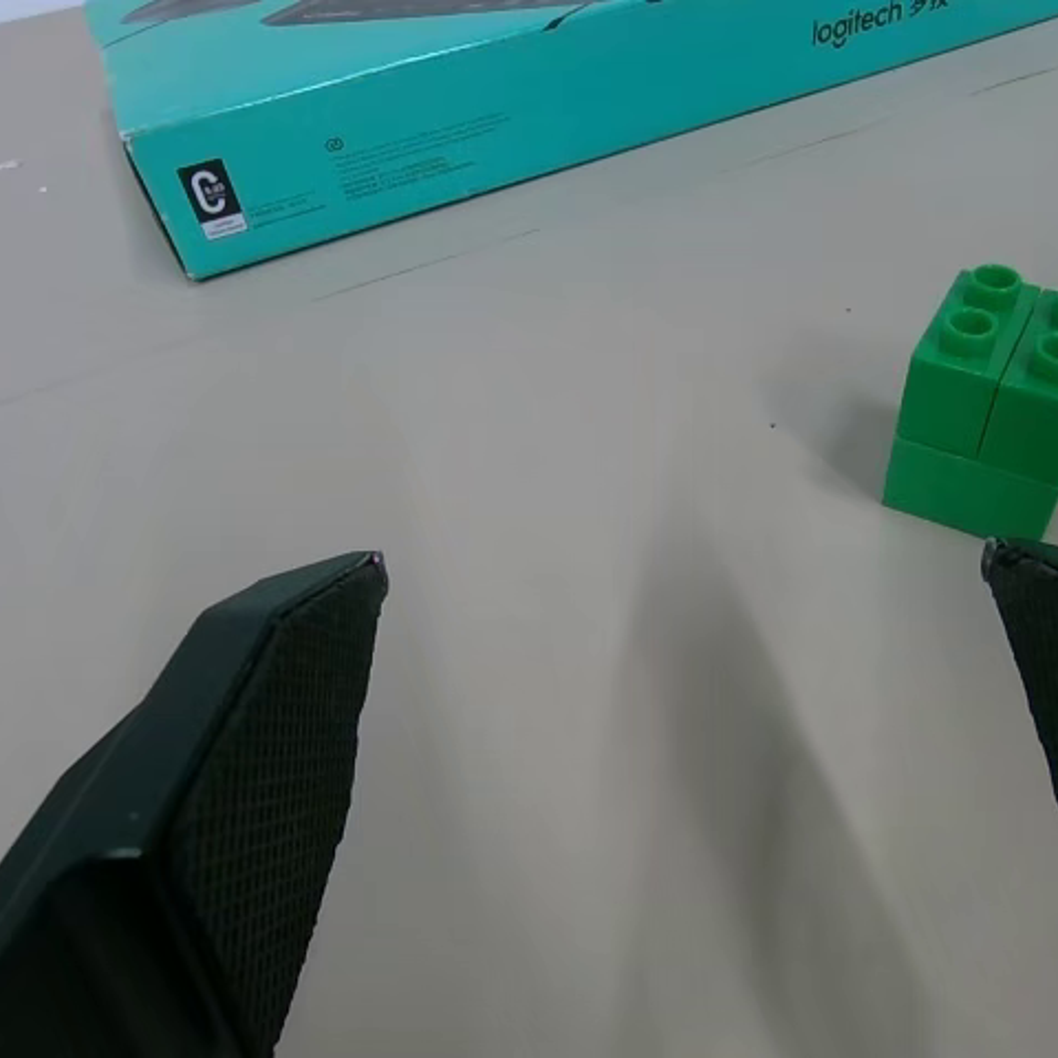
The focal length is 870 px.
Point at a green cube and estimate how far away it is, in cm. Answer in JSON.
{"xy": [970, 340], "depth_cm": 14.7}
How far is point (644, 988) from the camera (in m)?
0.118
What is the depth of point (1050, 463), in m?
0.151
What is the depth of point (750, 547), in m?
0.172
